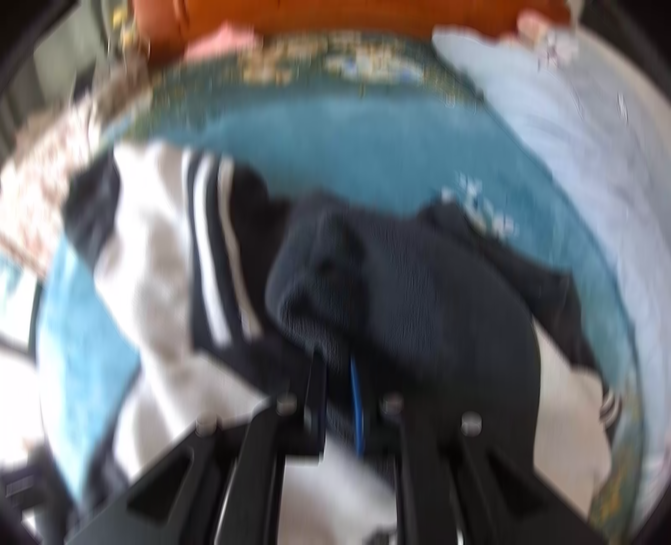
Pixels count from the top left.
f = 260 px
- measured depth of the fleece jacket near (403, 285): 11.4 cm
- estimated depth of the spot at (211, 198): 14.1 cm
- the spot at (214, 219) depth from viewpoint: 13.8 cm
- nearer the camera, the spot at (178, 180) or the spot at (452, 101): the spot at (178, 180)
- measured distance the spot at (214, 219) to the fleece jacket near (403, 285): 11.3 cm
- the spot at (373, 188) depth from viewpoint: 20.3 cm
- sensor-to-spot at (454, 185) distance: 21.1 cm
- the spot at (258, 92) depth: 28.8 cm
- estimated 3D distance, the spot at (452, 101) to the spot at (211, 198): 39.9 cm
